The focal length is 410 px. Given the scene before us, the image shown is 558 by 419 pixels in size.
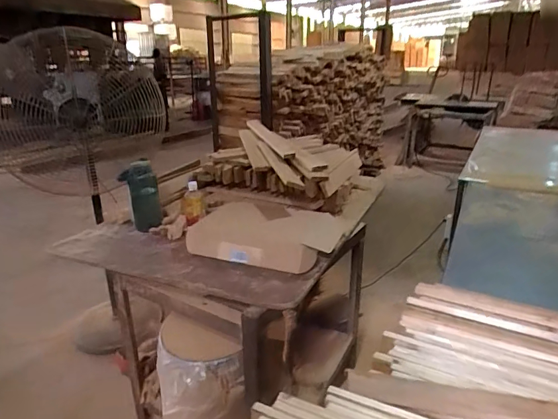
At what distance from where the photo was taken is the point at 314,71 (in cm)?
250.4

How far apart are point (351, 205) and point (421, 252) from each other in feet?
3.087

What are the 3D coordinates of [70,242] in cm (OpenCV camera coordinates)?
(-77.0, 12.4, 152.9)

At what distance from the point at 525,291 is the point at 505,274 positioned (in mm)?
80

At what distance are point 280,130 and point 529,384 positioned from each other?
1.990m

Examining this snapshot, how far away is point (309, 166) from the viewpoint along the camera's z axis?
4.841 ft

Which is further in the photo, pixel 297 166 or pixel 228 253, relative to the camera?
pixel 297 166

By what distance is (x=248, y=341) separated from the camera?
3.854 feet

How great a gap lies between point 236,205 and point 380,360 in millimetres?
835

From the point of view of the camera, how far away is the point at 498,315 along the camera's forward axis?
946 mm

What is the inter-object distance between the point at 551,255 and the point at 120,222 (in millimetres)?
1584

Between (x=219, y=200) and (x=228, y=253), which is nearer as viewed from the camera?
(x=228, y=253)

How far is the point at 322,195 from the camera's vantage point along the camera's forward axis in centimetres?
152.9

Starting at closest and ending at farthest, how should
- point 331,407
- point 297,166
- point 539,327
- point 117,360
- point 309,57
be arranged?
point 331,407, point 539,327, point 297,166, point 117,360, point 309,57

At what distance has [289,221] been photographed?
4.517 feet

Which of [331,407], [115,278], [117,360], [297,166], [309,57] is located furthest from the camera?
[309,57]

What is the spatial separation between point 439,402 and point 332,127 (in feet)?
7.728

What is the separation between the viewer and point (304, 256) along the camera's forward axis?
116.6 centimetres

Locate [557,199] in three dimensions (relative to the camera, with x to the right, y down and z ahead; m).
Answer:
(1.290, -0.048, 1.921)

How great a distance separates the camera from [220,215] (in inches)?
58.91

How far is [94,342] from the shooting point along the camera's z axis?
6.819ft

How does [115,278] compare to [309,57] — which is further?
[309,57]

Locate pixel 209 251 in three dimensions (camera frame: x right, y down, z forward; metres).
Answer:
(-0.218, 0.131, 1.292)
